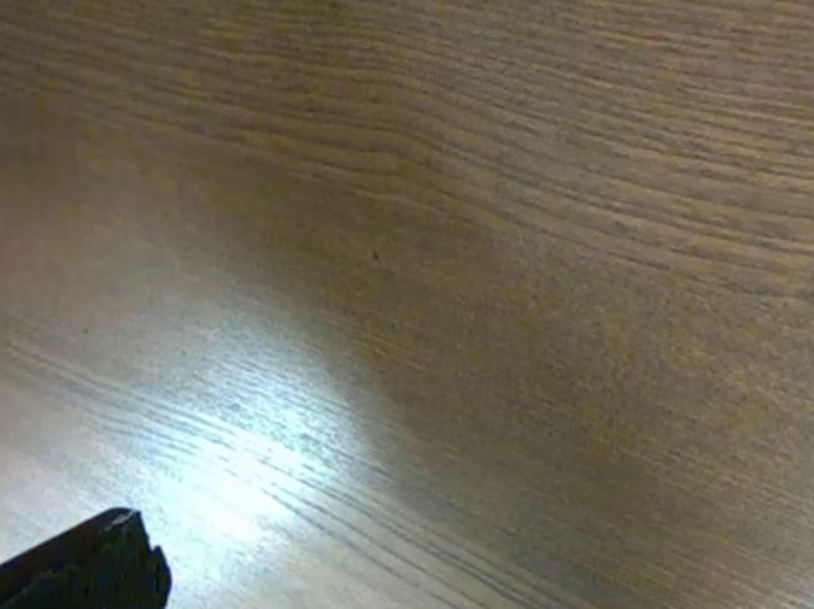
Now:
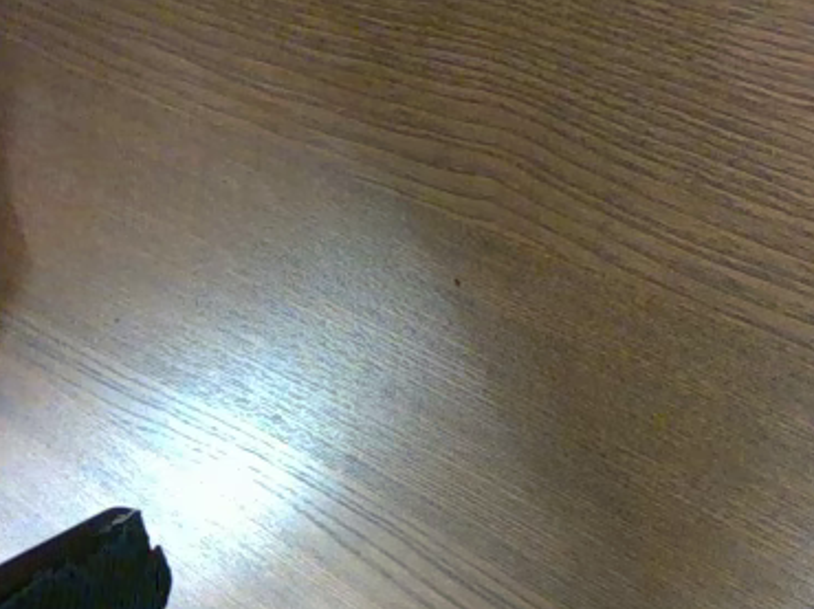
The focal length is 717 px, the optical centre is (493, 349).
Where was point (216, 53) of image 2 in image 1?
[139, 65]
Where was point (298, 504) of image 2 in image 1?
[272, 491]
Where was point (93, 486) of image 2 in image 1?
[85, 494]
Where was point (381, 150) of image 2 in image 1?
[294, 139]
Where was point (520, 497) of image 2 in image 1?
[458, 456]
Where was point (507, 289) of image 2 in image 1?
[420, 257]
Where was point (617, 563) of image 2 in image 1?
[551, 510]
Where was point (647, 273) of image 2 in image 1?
[542, 226]
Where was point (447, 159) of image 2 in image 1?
[353, 139]
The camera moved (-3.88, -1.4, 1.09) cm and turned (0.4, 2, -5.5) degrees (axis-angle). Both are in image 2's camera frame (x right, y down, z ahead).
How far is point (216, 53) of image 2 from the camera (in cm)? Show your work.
Same point in image 1: (139, 65)
Lens distortion: small
Corrected for the turn = (139, 65) rotated by (-0.4, -2, 5.5) degrees = (138, 32)
Shift in x = 138 - 216 = -78 px
Pixels from centre = 138 - 493 = -355 px
Depth = (focal length · move right - pixels from centre · move ahead) / shift = (717 · (-3.88) - (-355) · 1.09) / (-78) = (-2781.96 - (-386.95)) / (-78) = -2395.01 / (-78) = 30.7 cm
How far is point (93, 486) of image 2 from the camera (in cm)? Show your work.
Same point in image 1: (85, 494)
Lens distortion: small
Corrected for the turn = (85, 494) rotated by (-0.4, -2, 5.5) degrees = (38, 460)
Shift in x = 38 - 93 = -55 px
Pixels from centre = 38 - 493 = -455 px
Depth = (focal length · move right - pixels from centre · move ahead) / shift = (717 · (-3.88) - (-455) · 1.09) / (-55) = (-2781.96 - (-495.95)) / (-55) = -2286.01 / (-55) = 41.6 cm
